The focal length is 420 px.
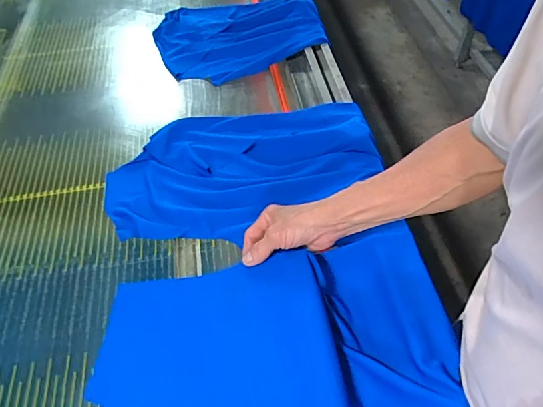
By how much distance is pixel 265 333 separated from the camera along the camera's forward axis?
501 mm

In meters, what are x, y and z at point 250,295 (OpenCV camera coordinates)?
(-0.025, 0.111, 0.517)

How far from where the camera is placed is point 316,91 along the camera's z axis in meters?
0.775

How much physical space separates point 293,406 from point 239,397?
2.39 inches

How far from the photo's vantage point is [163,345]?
503 mm

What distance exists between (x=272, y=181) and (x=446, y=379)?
1.114 ft

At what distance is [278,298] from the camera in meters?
0.511

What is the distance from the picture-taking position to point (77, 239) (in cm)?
59.5

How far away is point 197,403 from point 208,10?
80.9 cm

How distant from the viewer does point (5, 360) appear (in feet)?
1.647

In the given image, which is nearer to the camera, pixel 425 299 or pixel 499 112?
pixel 499 112

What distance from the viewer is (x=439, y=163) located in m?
0.447

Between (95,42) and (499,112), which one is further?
(95,42)

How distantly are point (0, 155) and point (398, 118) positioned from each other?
150.7 cm

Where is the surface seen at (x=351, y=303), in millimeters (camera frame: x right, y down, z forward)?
(100, 124, 527)

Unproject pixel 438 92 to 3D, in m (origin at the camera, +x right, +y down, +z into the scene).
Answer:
(0.778, -0.520, 1.910)

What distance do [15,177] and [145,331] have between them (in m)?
0.356

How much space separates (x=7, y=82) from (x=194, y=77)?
36.1 cm

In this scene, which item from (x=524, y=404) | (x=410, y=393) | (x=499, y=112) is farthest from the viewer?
(x=410, y=393)

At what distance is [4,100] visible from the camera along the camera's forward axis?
777mm

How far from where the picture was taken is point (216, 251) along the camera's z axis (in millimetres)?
577

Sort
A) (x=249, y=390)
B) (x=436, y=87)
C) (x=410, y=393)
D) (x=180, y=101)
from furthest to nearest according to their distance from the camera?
(x=436, y=87) > (x=180, y=101) > (x=249, y=390) > (x=410, y=393)

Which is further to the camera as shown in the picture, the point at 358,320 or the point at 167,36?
the point at 167,36
